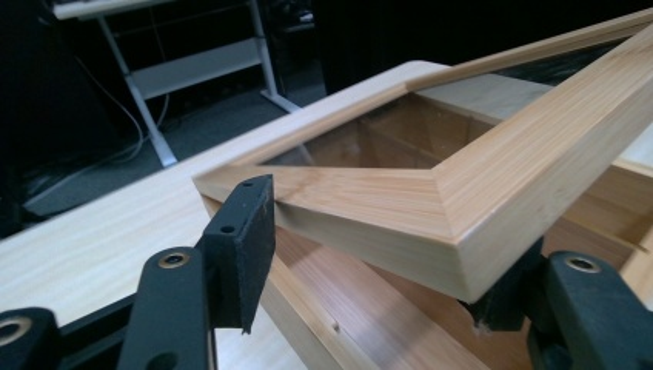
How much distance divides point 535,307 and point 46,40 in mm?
1824

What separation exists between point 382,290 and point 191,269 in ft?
0.68

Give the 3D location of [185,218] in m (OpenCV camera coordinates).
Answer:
(-0.147, 0.034, 0.347)

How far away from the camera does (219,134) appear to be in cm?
192.3

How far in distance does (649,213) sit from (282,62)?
2.56m

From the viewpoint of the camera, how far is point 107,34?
4.999ft

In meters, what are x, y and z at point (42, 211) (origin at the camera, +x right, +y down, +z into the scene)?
(-1.274, 0.119, 1.486)

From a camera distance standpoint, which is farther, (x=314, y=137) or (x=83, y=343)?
(x=314, y=137)

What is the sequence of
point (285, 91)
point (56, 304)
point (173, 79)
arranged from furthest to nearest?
point (285, 91), point (173, 79), point (56, 304)

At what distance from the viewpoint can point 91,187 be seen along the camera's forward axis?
1605 mm

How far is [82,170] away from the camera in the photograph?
1743 mm

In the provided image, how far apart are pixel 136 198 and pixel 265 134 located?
0.18 meters

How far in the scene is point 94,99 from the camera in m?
1.52

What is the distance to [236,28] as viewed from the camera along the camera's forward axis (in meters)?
1.94

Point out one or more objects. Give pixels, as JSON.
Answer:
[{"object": "lid", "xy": [370, 208]}]

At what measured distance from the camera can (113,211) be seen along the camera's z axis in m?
0.37

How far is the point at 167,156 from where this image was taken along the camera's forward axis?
1.67 m

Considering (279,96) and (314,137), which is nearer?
(314,137)
